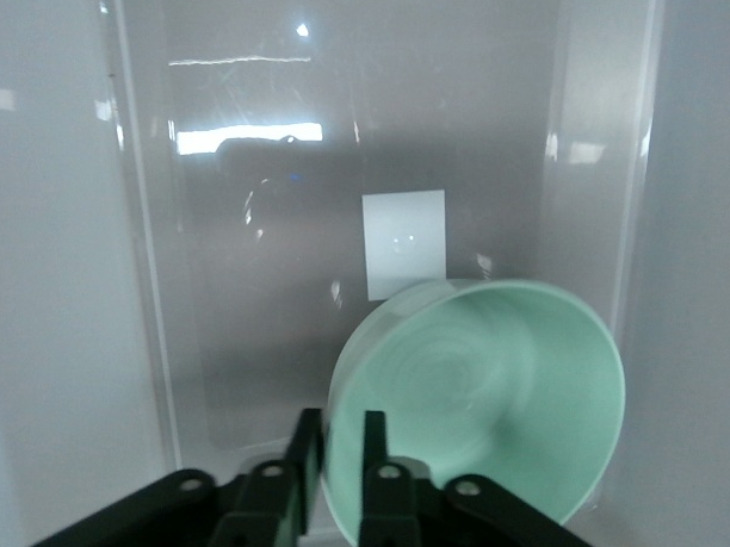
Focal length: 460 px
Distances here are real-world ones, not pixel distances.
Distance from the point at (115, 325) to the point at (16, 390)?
4.9 cm.
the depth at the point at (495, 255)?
20.5 cm.
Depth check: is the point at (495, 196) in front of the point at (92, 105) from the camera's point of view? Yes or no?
No.
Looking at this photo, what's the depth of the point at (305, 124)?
18.4 cm.
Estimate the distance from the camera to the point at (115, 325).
18.2 cm.
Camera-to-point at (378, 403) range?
20.4 cm.
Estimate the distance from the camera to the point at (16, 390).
18.5 cm.
